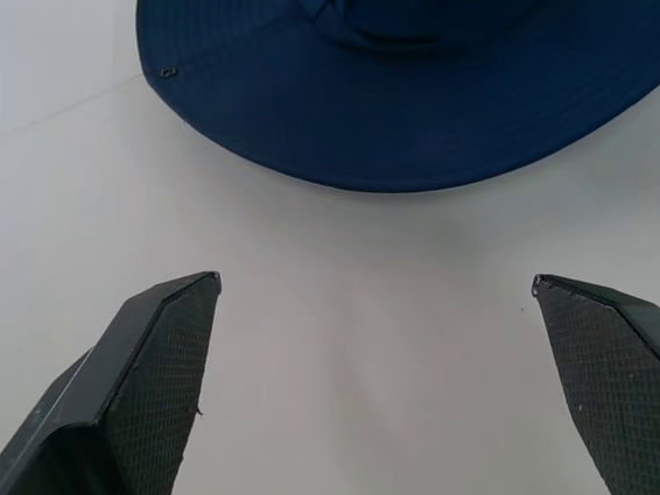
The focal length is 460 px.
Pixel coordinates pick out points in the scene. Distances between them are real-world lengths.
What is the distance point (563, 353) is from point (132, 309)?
3.23 inches

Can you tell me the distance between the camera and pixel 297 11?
0.793 feet

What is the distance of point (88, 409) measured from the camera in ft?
0.187

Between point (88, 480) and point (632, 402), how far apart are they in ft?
0.259

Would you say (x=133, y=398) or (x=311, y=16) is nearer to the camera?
(x=133, y=398)

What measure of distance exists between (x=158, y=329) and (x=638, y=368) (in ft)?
0.240

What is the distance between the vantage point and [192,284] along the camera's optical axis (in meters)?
0.089

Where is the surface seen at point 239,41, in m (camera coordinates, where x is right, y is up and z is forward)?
(-0.048, 0.109, 0.243)

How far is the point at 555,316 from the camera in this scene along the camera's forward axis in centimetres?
9.5

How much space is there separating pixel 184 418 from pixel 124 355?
22mm

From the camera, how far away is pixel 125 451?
60mm

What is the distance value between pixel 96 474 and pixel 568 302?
0.275 ft

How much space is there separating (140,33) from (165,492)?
0.250 m

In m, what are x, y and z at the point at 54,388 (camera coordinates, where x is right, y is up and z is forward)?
(-0.037, -0.019, 0.062)

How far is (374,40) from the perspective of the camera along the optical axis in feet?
0.703

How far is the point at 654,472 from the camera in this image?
6.5cm

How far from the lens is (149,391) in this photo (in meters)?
0.067

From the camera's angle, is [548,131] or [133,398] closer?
[133,398]

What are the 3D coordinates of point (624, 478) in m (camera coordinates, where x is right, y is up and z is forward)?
(0.047, -0.037, 0.071)

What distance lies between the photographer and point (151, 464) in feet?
0.219
